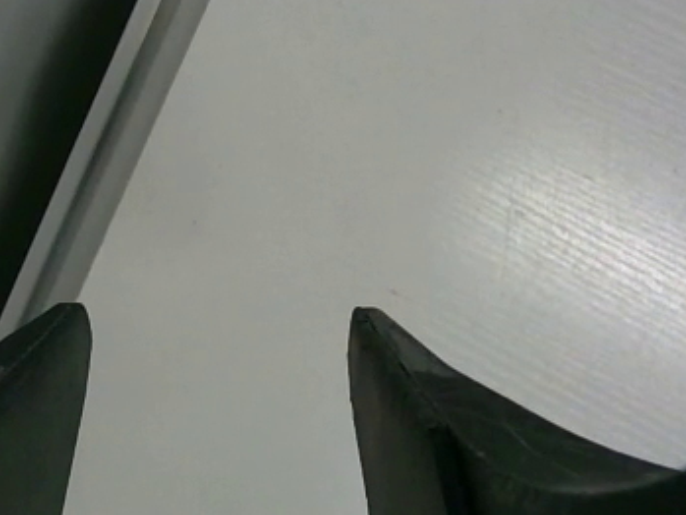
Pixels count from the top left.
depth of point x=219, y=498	363 millimeters
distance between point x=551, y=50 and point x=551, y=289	101 millimeters
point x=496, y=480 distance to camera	66 millimeters
